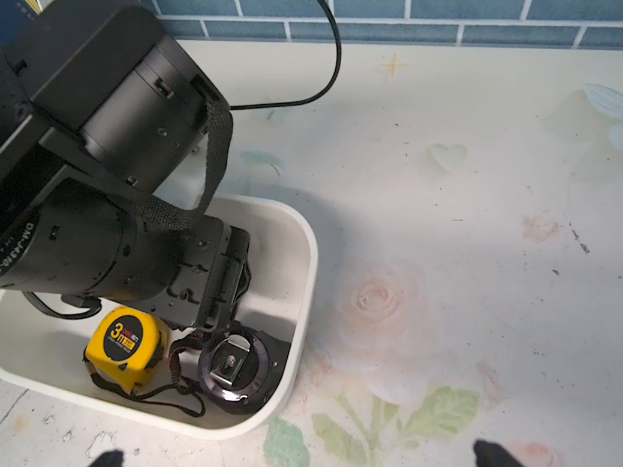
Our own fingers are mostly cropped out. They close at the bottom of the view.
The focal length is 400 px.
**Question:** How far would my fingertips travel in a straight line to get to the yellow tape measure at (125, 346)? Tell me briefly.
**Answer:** 265 millimetres in a straight line.

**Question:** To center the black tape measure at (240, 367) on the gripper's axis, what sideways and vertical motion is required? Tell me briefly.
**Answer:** Go 37 millimetres to the left and 123 millimetres down.

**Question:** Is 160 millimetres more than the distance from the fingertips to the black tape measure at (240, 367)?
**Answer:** No.

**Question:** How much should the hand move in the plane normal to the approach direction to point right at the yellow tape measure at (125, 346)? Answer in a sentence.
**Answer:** It's 133 millimetres to the left and 132 millimetres down in the gripper's frame.

